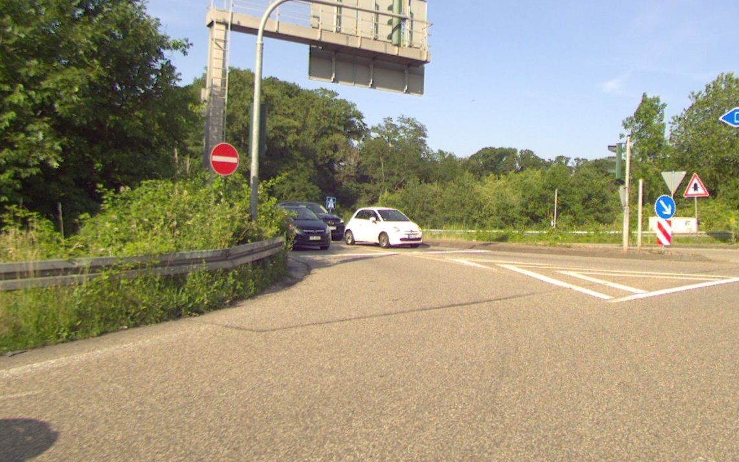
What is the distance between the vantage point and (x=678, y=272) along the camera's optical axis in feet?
47.8

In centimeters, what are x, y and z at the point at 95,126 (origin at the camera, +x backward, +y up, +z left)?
(-1367, 215, 587)

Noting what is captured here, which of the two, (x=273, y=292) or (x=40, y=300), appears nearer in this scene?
(x=40, y=300)

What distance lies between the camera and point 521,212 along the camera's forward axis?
70.9m

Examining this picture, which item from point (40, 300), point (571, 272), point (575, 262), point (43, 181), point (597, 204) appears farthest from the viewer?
point (597, 204)

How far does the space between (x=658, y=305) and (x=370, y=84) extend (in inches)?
598

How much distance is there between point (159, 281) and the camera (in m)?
8.97

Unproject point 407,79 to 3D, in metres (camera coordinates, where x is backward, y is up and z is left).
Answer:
(-23.55, 5.40, -1.39)

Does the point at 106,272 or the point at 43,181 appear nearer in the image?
the point at 106,272

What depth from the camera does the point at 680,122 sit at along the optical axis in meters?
46.3

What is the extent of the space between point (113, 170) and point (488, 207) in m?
65.9

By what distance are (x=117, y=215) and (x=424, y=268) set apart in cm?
692

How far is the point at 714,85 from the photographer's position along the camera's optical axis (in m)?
46.1

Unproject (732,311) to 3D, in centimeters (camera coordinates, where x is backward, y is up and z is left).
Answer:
(-918, -108, -510)

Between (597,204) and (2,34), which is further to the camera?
(597,204)

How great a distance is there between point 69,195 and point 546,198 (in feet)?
206

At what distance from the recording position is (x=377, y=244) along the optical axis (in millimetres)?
24726

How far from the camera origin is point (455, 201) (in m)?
78.0

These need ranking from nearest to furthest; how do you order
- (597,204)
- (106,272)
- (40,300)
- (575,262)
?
(40,300)
(106,272)
(575,262)
(597,204)

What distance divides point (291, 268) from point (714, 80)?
42422 mm

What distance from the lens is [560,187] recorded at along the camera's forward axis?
63850mm

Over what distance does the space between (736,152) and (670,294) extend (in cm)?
3828

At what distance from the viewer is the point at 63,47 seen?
1237 centimetres
